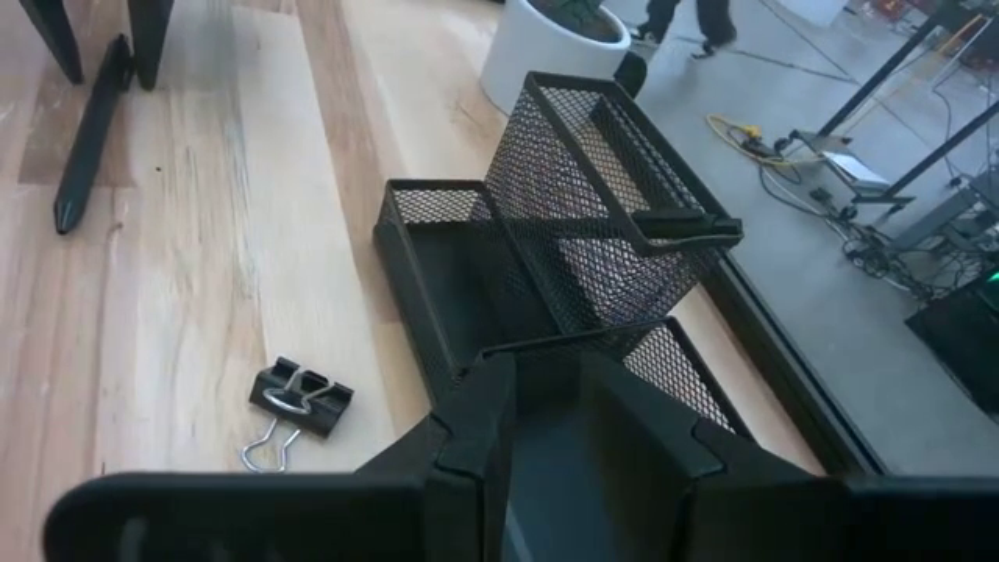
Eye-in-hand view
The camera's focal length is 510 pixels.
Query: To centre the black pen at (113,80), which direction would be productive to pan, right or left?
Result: left
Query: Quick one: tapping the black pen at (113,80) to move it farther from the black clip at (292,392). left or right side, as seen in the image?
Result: right
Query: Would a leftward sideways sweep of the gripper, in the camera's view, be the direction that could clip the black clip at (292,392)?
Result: yes
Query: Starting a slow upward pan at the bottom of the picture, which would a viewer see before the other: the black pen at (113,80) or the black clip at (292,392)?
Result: the black clip
